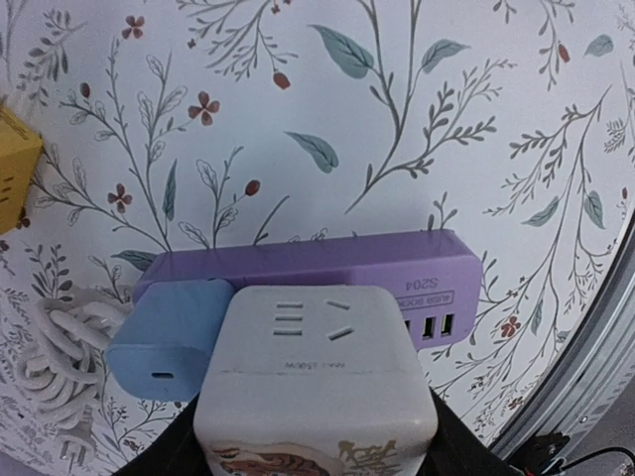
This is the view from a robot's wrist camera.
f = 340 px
Prompt: Okay, the spot at pixel x=456, y=180 versus the spot at pixel x=447, y=37: which one's closer to the camera?
Response: spot at pixel x=447, y=37

Prompt: How far is the spot at pixel x=145, y=156 from where the picture was taken? Give it in cm.
Response: 14.3

Prompt: Of the two, the spot at pixel x=386, y=401 and the spot at pixel x=56, y=390, which is closest to the camera?
Response: spot at pixel x=386, y=401

